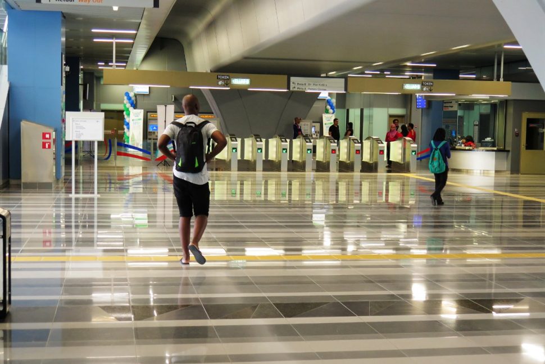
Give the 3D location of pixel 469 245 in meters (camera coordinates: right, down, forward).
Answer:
(2.56, 0.82, 8.78)

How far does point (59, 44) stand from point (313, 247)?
34.0 ft

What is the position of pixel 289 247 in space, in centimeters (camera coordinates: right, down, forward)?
(21, 81, 832)

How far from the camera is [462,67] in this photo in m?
29.3

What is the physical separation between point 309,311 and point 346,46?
519 inches

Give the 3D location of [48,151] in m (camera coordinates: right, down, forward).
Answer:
(-4.94, -0.67, 14.95)

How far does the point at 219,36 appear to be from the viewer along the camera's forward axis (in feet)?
79.2

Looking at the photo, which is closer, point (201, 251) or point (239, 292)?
point (239, 292)

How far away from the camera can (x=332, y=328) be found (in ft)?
16.2

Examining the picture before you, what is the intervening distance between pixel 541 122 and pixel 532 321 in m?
21.9

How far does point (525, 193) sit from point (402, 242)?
877 cm

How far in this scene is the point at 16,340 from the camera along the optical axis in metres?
4.52

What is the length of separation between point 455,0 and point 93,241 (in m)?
6.83

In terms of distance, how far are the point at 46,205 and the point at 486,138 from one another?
61.6 feet

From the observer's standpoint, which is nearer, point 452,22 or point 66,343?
point 66,343

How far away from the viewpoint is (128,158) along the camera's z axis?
24.5 m

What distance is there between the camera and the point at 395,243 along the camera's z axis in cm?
886

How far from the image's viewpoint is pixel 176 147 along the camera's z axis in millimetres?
6957

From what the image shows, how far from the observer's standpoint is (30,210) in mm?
11297

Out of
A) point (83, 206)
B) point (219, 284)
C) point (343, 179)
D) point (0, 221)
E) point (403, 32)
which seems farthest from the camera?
point (343, 179)

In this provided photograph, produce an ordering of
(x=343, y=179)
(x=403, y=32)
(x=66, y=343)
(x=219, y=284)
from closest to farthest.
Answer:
(x=66, y=343) → (x=219, y=284) → (x=403, y=32) → (x=343, y=179)

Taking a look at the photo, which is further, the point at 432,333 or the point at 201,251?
the point at 201,251

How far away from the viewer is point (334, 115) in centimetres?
4088
